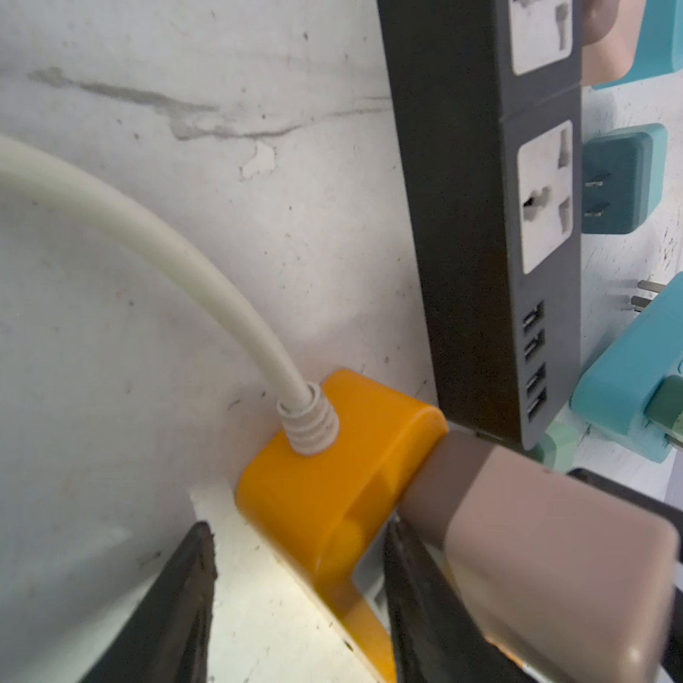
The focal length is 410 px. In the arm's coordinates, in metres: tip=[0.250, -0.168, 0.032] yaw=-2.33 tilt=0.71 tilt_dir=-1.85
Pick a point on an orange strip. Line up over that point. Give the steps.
Orange strip: pixel (318, 480)
Spot straight below the gripper: (301, 550)
Offset right in the image ≈ 0.004 m
Offset up in the image ≈ 0.015 m
Image right, in the arm's axes = (cos(yaw), sin(yaw)) = (cos(-2.33), sin(-2.33)) = (-0.688, -0.725)
Image up, in the arm's axes = (-sin(yaw), cos(yaw)) = (0.725, -0.688)
Move = offset right * image right + offset up * image up = 0.004 * (-0.688, -0.725) + 0.015 * (0.725, -0.688) = (0.008, -0.013) m
Target = tip + move = (0.250, -0.168) + (0.008, -0.013) = (0.258, -0.181) m
Length of the move = sqrt(0.008^2 + (-0.013)^2) = 0.015 m
Lined up already (within 0.02 m)? 0.015 < 0.02, so yes
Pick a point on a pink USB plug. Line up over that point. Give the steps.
Pink USB plug: pixel (545, 554)
Spot straight below the gripper: (301, 550)
Offset right in the image ≈ 0.024 m
Offset up in the image ≈ 0.012 m
Image right, in the arm's axes = (cos(yaw), sin(yaw)) = (cos(-2.33), sin(-2.33)) = (-0.688, -0.725)
Image up, in the arm's axes = (-sin(yaw), cos(yaw)) = (0.725, -0.688)
Move = offset right * image right + offset up * image up = 0.024 * (-0.688, -0.725) + 0.012 * (0.725, -0.688) = (-0.008, -0.026) m
Target = tip + move = (0.250, -0.168) + (-0.008, -0.026) = (0.242, -0.194) m
Length of the move = sqrt((-0.008)^2 + (-0.026)^2) = 0.027 m
Lined up already (within 0.02 m)? 0.027 >= 0.02, so no
